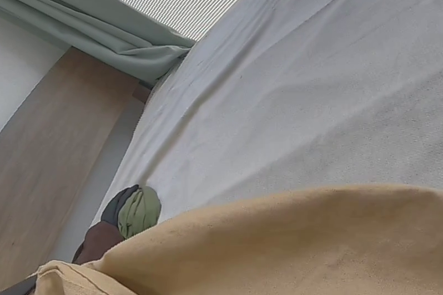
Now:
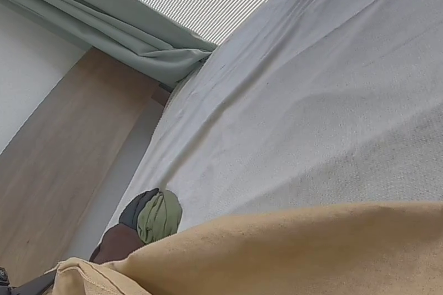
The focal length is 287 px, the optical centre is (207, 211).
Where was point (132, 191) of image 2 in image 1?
[115, 188]
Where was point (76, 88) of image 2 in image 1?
[56, 89]
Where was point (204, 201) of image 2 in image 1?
[181, 194]
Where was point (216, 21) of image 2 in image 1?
[197, 17]
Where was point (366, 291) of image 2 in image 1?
[323, 271]
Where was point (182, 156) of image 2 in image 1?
[161, 151]
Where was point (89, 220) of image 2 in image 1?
[73, 219]
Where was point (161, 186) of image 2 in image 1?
[141, 182]
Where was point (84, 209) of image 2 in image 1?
[68, 209]
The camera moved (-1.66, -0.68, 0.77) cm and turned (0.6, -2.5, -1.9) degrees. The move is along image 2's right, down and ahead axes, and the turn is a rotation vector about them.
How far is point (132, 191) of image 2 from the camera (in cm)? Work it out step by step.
In image 1: (115, 188)
Lens distortion: small
With the camera's turn undone = (115, 188) rotated by (-0.6, 2.5, 1.9) degrees = (129, 189)
Disparity in x = 129 - 132 = -3 px, too small to triangulate
Depth ≈ 93.1 cm
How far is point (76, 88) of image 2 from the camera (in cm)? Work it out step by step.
In image 1: (56, 89)
Lens distortion: too large to triangulate
Depth ≈ 114.4 cm
